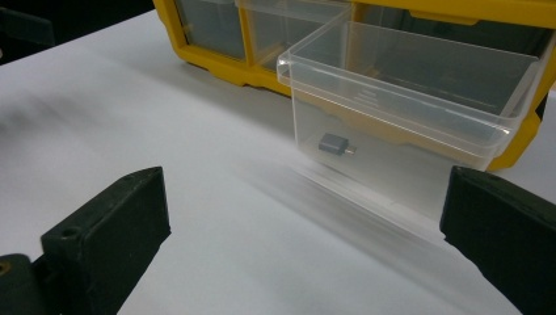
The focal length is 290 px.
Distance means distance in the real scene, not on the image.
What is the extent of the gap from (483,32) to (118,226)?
0.740 feet

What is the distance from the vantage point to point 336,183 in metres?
0.225

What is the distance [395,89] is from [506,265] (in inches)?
3.39

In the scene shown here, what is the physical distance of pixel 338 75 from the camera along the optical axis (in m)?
0.143

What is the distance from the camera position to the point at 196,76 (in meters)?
0.368

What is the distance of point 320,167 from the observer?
0.237 m

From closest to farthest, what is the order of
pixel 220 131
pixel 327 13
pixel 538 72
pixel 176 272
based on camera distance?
pixel 538 72 → pixel 176 272 → pixel 327 13 → pixel 220 131

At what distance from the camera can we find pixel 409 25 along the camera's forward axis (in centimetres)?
20.5

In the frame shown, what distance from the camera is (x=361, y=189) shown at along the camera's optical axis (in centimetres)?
21.7

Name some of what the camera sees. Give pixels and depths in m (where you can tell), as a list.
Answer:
- small grey adapter [335, 143]: 0.194 m
- clear drawer [407, 104]

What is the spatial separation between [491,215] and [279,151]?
0.194 metres

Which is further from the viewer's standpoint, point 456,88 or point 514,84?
point 456,88

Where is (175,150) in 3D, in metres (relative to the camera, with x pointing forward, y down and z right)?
(0.269, -0.007, -0.097)

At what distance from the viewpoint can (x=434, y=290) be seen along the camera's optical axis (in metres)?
0.162

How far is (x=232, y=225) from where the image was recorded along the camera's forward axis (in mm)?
206

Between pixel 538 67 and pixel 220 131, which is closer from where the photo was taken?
pixel 538 67

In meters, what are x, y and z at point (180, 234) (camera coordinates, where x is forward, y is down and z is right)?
(0.204, 0.055, -0.070)

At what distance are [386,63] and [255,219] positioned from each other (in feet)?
0.489
